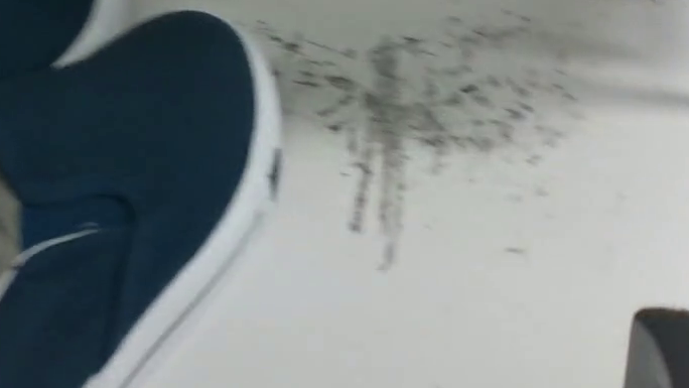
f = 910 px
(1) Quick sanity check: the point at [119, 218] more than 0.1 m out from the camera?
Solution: Yes
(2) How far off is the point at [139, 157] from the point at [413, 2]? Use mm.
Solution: Measured in 3D, the distance from the point at [413, 2] to the point at [139, 157] is 218 mm.
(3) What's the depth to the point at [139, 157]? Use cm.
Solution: The range from the camera to the point at [139, 157] is 27.2 cm.
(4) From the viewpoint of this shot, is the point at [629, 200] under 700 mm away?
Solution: Yes
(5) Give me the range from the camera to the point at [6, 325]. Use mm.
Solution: The distance between the lens and the point at [6, 325] is 224 mm.
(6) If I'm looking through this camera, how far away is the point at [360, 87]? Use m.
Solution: The estimated depth of the point at [360, 87] from the camera is 0.407 m.
